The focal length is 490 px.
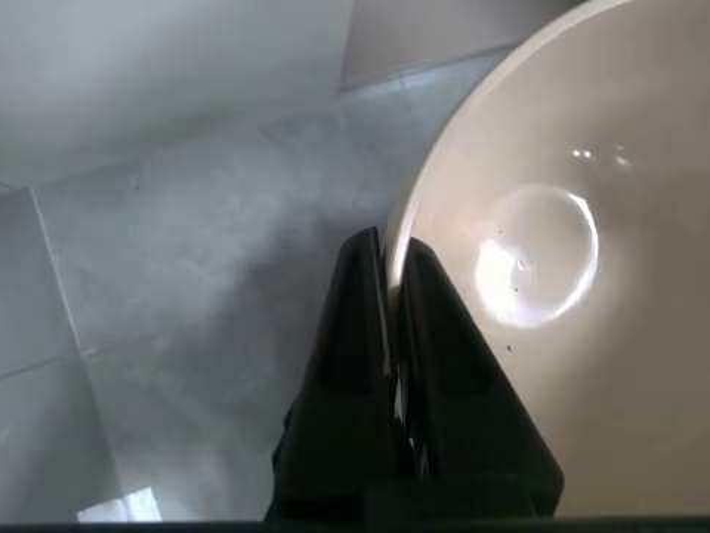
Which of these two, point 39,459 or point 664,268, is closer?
point 664,268

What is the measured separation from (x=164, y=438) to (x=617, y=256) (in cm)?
68.7

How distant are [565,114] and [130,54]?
0.341 meters

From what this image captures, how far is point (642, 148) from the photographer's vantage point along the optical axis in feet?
0.495

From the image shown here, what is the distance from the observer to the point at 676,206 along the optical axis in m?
0.156

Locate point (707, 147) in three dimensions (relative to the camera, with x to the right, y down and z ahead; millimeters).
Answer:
(107, -36, 145)

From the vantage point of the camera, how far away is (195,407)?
0.692m

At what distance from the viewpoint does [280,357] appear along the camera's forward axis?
2.314 feet

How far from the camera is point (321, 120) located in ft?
2.339

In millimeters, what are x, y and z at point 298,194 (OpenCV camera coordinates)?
(-84, -105, 708)

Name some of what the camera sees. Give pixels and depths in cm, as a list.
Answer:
- grey tiled floor (145,296): 67.9 cm

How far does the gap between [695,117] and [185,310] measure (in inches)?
25.75

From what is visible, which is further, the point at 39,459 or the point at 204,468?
the point at 204,468

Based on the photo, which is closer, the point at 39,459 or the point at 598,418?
the point at 598,418

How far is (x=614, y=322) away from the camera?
0.544 feet

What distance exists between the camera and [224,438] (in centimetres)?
69.9

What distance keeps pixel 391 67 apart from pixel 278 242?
11.24 inches

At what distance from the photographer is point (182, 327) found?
0.687m
